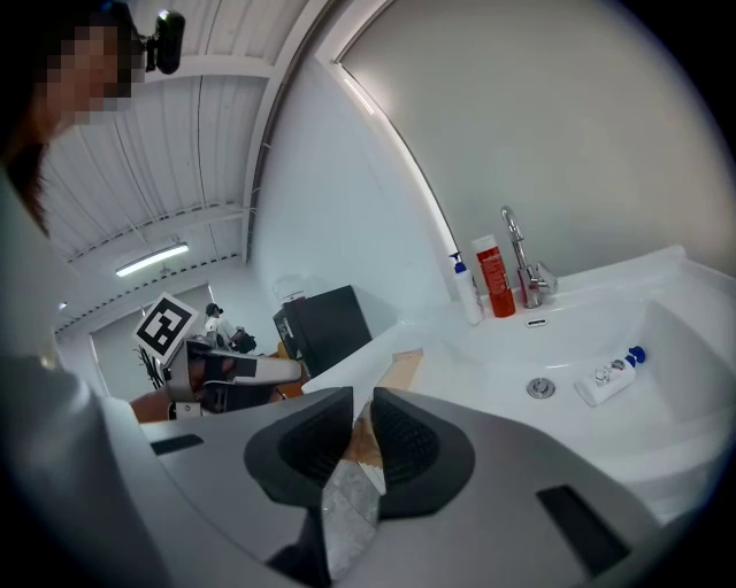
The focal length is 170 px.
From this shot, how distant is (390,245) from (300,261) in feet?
3.089

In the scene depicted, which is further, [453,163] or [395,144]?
[395,144]

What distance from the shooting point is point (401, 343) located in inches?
20.75

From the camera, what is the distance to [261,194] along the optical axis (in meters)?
1.753

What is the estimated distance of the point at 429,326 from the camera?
58.0cm

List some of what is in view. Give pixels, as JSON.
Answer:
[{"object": "tube", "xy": [399, 370]}]

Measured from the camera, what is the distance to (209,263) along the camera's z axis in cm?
295.0

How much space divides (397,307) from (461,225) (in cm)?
44.6

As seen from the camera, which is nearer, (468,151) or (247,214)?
(468,151)

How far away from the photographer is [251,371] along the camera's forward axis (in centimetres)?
15.2

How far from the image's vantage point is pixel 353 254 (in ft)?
2.947

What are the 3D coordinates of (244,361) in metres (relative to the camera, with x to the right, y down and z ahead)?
(-0.126, 0.065, 0.152)

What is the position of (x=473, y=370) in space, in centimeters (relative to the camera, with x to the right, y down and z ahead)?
(19.7, 13.4, 27.9)

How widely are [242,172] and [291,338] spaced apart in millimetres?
2200

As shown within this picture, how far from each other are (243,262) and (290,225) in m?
2.850

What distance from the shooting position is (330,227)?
0.971 metres

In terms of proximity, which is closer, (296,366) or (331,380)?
(296,366)

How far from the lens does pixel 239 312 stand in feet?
10.335
